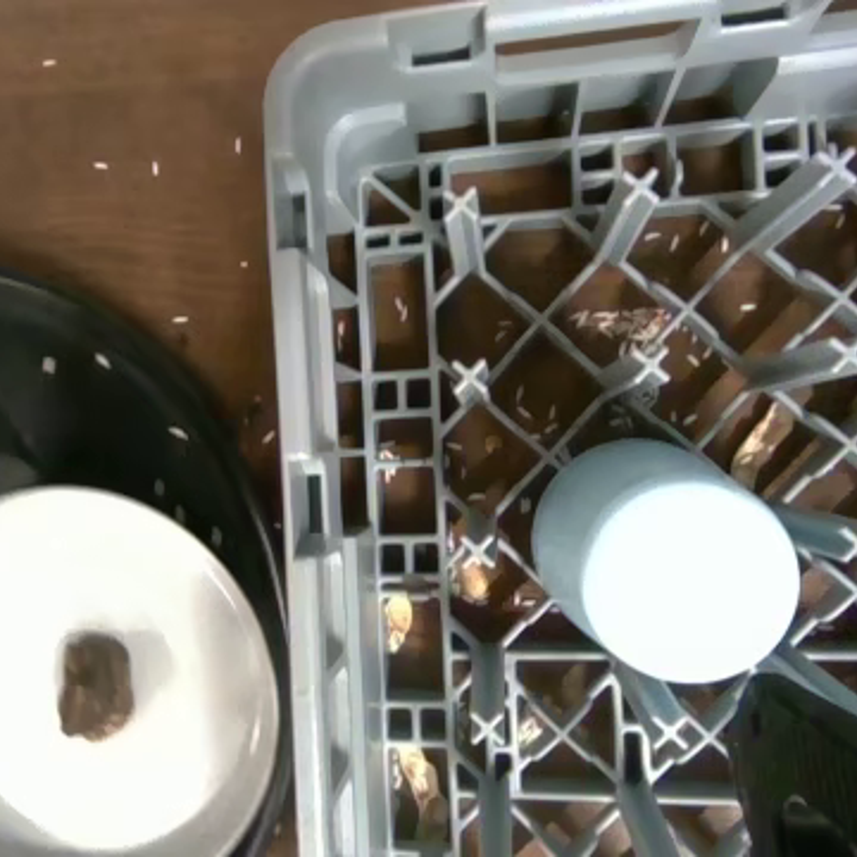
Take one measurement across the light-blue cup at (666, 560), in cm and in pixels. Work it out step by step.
Real size ≈ 5.7 cm
Endpoints: (605, 647), (726, 476)
Apparent size = √((726 − 605)² + (647 − 476)²) = 209 px
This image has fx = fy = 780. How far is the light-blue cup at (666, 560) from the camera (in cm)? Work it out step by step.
Depth = focal length × real size ÷ apparent size = 780 × 5.7 ÷ 209 = 21.3 cm
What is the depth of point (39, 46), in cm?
37.3
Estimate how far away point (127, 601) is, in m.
0.35
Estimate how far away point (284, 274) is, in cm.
24.0
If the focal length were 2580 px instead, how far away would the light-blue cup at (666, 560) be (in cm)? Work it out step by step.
Depth = focal length × real size ÷ apparent size = 2580 × 5.7 ÷ 209 = 70.4 cm
